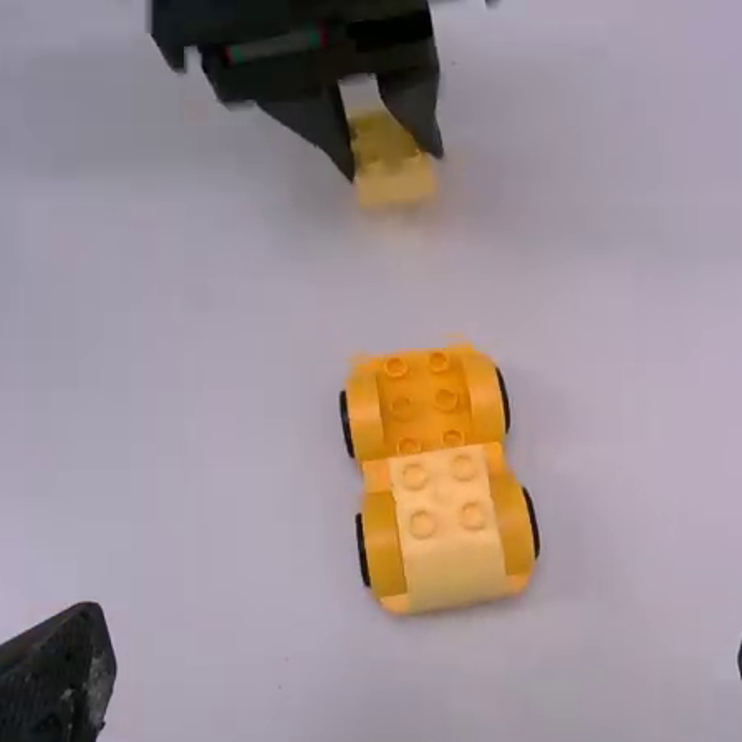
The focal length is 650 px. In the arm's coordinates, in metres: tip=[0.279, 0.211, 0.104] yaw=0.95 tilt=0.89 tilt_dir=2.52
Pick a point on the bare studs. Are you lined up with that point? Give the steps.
Bare studs: at (401, 406)
Spot straight below the gripper: (431, 673)
Gap right in the picture: about -0.011 m
Gap up in the picture: about 0.089 m
Picture right, in the arm's axes = (cos(yaw), sin(yaw)) = (cos(0.95), sin(0.95)) = (0.582, 0.813)
Picture up, in the arm's axes = (-sin(yaw), cos(yaw)) = (-0.813, 0.582)
Move = gap right * picture right + gap up * picture up = -0.011 * (0.582, 0.813) + 0.089 * (-0.813, 0.582) = (-0.079, 0.043) m
Goal = tip + move = (0.279, 0.211) + (-0.079, 0.043) = (0.200, 0.254) m
Length of the move = sqrt((-0.079)^2 + 0.043^2) = 0.090 m
Lined up (within 0.02 m)? 0.090 >= 0.02, so no
